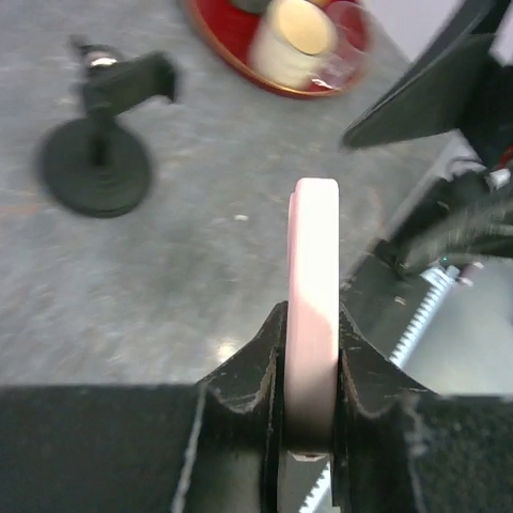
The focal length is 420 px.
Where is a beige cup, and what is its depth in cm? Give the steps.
Location: (294, 42)
Endpoints: (260, 24), (325, 61)
Size in the image = sqrt((325 - 260)^2 + (61 - 24)^2) = 75 px
Real size: about 9.2 cm
Depth = focal length * real size / size in the image = 420 * 9.2 / 75 = 51.5 cm
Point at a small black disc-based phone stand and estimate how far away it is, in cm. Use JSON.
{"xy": [94, 165], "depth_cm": 42.8}
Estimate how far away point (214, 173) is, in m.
0.508
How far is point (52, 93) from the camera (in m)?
0.447
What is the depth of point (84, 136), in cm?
43.5
